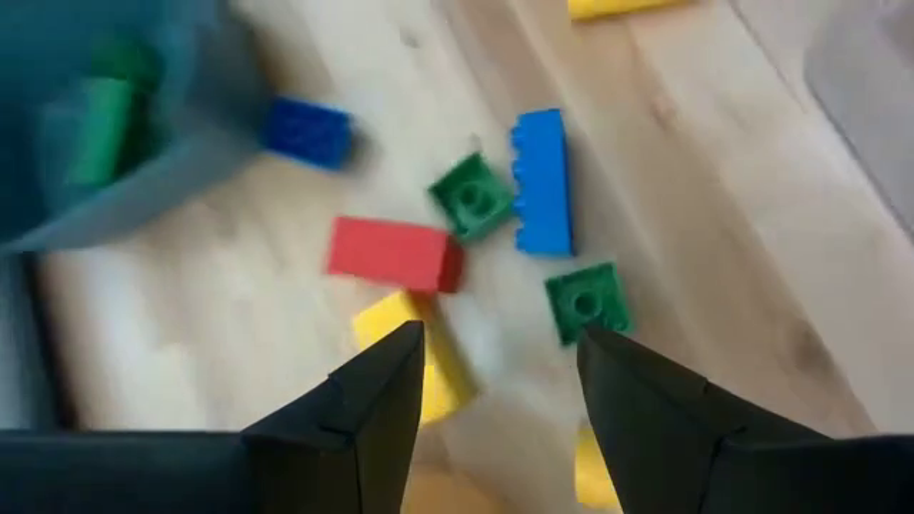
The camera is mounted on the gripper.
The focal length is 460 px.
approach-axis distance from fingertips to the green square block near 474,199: 5.1in
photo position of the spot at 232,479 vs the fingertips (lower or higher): Lower
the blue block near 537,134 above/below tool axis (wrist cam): Up 1.5in
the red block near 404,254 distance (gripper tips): 4.8in
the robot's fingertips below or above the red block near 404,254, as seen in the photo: Below
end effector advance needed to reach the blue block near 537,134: 4.7in
